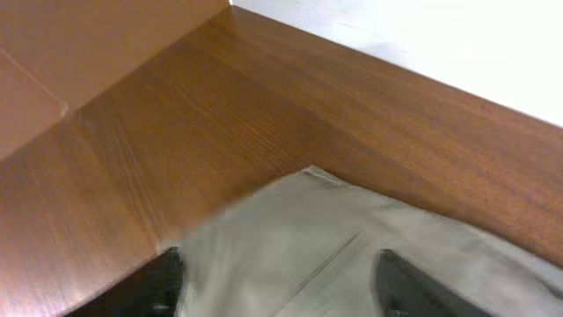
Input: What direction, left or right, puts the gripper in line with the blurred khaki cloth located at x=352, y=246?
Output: right
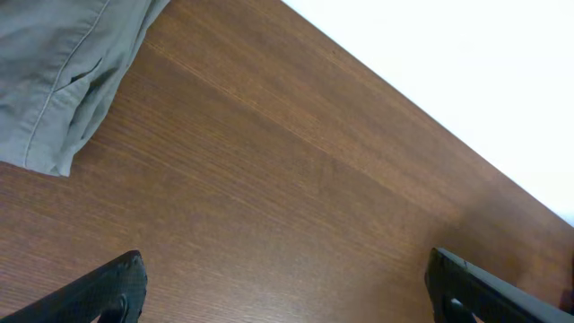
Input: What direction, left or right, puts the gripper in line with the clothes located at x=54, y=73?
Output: left
